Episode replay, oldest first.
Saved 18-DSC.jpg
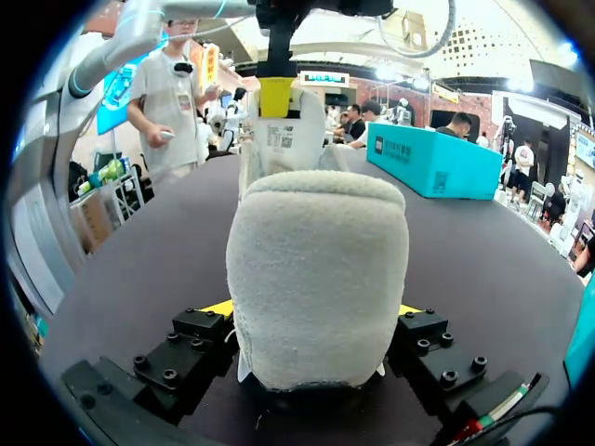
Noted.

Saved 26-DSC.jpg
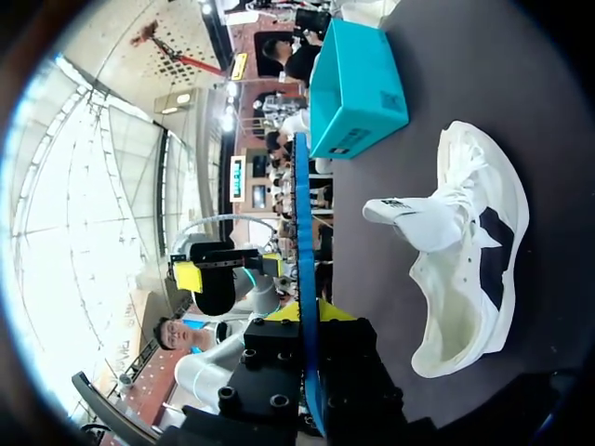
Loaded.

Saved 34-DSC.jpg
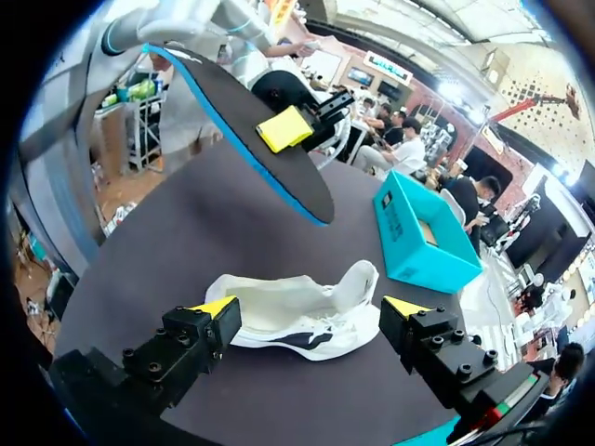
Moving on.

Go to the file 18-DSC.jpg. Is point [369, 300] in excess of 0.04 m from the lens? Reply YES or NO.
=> YES
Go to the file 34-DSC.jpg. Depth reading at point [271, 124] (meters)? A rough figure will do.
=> 0.11
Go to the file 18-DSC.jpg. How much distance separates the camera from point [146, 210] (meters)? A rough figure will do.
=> 0.32
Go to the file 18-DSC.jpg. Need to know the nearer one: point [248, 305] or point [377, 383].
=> point [248, 305]
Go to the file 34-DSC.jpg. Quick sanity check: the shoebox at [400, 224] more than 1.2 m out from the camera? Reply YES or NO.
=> NO
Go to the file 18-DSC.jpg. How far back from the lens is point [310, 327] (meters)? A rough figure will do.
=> 0.06
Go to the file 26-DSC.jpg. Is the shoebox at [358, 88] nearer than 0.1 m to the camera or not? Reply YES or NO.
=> NO
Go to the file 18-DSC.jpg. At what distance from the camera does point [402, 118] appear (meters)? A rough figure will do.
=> 3.72
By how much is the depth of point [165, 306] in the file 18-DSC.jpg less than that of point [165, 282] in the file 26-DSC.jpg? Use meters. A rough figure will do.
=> 4.30
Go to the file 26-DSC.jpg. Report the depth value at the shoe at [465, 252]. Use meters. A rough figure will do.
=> 0.12
